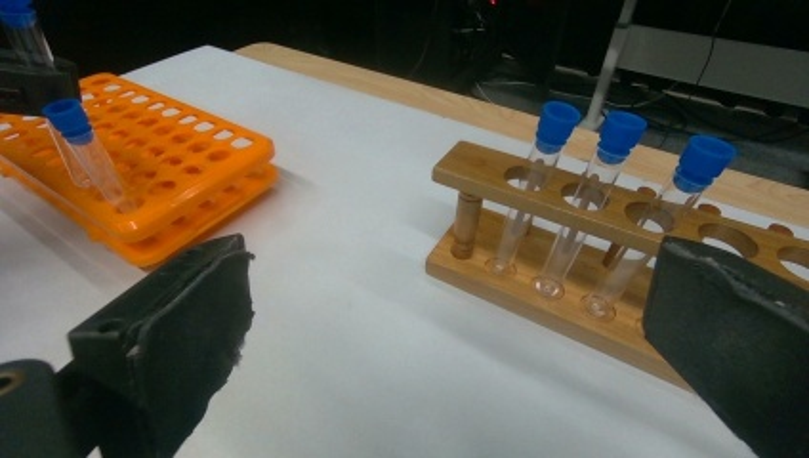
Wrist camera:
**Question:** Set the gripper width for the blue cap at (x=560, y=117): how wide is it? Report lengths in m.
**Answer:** 0.014 meters

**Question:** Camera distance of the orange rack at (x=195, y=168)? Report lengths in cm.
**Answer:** I'd say 28.9 centimeters.

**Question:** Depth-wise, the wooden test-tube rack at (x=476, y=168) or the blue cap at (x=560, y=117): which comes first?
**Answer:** It's the blue cap.

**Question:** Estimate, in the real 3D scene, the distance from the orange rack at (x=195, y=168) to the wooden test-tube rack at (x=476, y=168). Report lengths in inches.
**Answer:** About 7.8 inches.

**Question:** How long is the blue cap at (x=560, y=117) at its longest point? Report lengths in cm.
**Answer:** It comes to about 1.9 centimeters.

